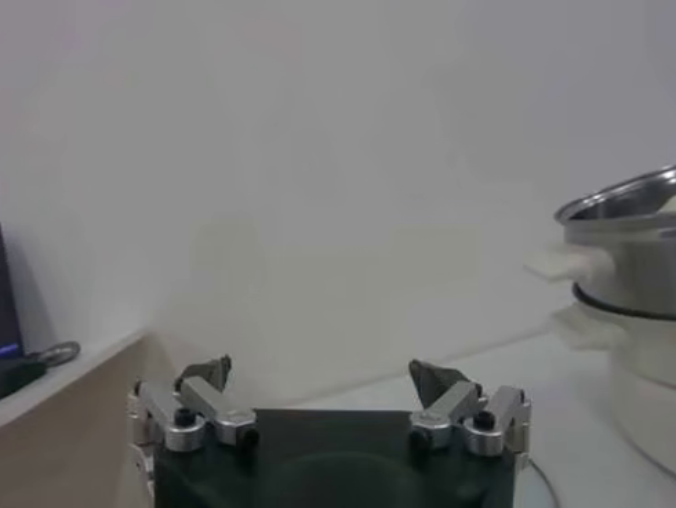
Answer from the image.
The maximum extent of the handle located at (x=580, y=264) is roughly 0.064 m.
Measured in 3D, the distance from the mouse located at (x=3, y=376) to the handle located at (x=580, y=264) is 0.620 m.
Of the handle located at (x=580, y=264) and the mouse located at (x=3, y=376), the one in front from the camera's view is the handle.
